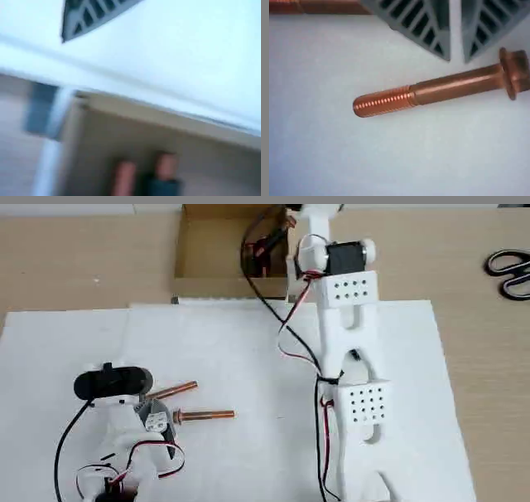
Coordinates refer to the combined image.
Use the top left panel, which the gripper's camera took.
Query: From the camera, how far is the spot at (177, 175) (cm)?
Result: The spot at (177, 175) has a depth from the camera of 20.4 cm.
